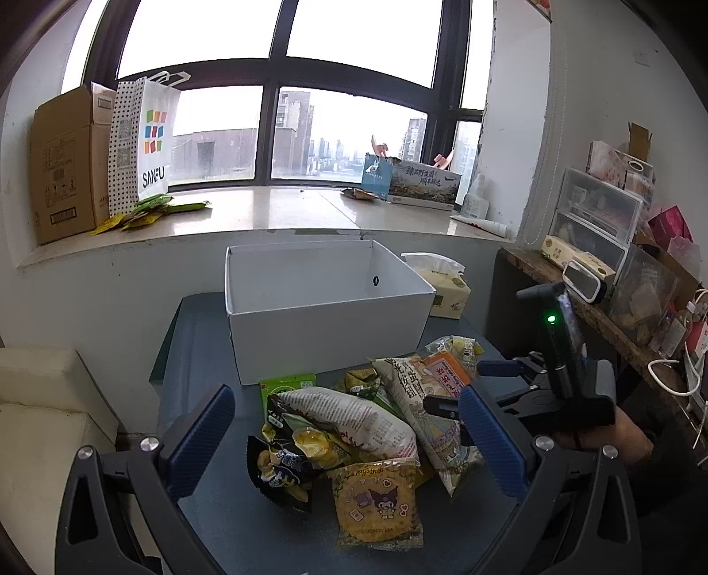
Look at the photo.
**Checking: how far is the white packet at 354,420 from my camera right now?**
0.242 meters.

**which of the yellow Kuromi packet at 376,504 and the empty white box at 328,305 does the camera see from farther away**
The empty white box.

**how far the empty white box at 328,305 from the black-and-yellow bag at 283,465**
0.184 meters.

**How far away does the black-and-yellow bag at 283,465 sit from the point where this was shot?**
0.204 meters.

